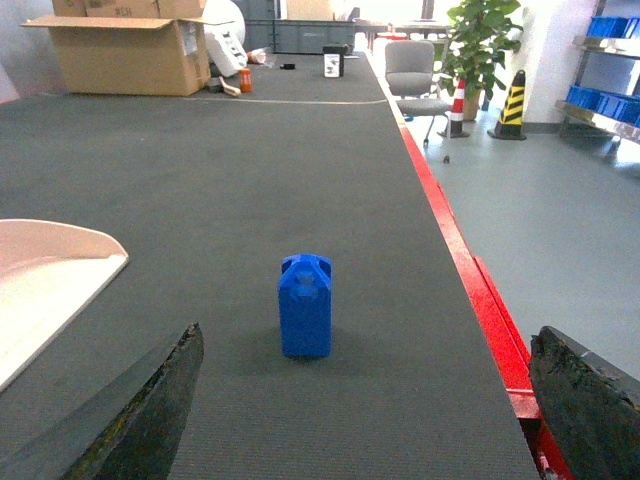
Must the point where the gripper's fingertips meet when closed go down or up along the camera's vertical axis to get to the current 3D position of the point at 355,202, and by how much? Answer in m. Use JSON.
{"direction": "up", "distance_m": 0.101}

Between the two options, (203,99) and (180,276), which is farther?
(203,99)

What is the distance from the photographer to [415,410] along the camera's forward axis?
32.6 centimetres

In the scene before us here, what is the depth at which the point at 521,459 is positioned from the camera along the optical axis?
0.289 m

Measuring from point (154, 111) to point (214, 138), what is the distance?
0.394 meters

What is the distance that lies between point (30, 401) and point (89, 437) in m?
0.350

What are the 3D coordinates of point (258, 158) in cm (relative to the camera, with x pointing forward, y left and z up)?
(89.4, 15.4, 19.8)

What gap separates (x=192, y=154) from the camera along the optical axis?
2.997ft

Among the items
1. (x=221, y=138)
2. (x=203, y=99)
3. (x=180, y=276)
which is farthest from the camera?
(x=203, y=99)

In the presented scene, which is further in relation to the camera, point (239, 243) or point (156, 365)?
point (239, 243)

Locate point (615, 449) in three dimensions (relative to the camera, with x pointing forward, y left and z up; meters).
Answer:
(0.074, -0.053, -0.037)

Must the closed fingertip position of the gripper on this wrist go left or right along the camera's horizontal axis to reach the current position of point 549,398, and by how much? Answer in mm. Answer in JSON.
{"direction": "right", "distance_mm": 42}

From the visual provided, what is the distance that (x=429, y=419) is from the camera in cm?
31.9

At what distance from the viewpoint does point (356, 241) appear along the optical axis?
0.571 metres

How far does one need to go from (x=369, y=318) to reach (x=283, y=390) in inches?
4.95

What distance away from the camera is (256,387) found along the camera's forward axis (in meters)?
0.344

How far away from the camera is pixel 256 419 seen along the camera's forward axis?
12.50 inches

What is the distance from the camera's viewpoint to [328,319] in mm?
354

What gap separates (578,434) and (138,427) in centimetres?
8.7

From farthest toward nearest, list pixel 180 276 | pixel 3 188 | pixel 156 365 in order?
pixel 3 188 → pixel 180 276 → pixel 156 365

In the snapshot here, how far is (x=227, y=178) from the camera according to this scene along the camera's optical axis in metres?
0.788

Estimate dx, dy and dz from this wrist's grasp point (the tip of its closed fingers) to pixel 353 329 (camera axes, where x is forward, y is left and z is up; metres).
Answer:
(0.308, -0.017, -0.061)

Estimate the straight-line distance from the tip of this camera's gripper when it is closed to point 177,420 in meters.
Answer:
0.046

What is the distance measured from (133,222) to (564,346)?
2.095 feet

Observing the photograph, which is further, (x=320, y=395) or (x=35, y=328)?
(x=35, y=328)

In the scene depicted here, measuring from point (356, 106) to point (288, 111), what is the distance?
0.243m

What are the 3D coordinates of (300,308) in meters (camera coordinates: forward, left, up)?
(0.346, 0.023, -0.053)
